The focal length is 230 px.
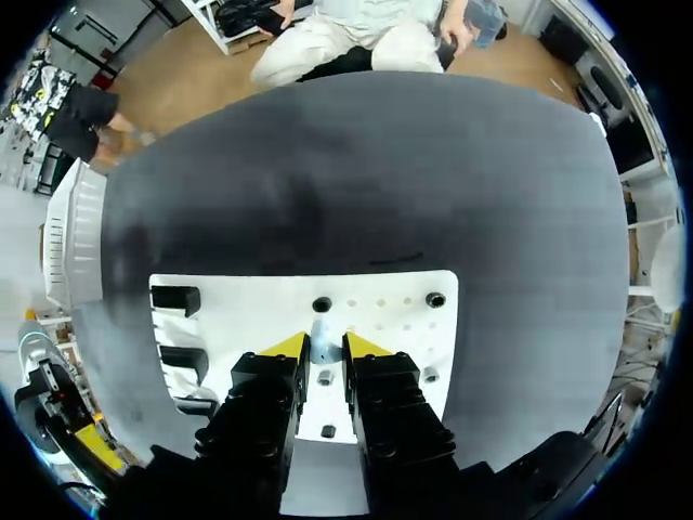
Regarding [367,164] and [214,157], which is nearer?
[367,164]

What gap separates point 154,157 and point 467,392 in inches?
17.24

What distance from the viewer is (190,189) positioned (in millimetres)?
197

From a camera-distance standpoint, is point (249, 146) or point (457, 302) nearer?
point (457, 302)

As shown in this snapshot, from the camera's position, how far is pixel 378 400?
0.068m

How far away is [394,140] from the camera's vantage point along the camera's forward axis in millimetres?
169

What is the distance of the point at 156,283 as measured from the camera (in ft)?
0.628

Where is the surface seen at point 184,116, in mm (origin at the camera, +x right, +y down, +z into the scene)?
(-1035, -947, 1125)

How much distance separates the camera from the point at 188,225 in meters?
0.195

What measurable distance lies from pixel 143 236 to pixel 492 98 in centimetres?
42.6

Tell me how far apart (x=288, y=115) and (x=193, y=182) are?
0.118 metres

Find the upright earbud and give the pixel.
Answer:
[319, 333]

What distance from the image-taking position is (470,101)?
15.9 centimetres

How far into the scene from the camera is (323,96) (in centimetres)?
18.1

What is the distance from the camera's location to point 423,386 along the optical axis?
151mm

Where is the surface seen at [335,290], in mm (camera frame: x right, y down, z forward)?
(1, 27, 164)

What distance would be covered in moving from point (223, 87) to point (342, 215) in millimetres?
1591
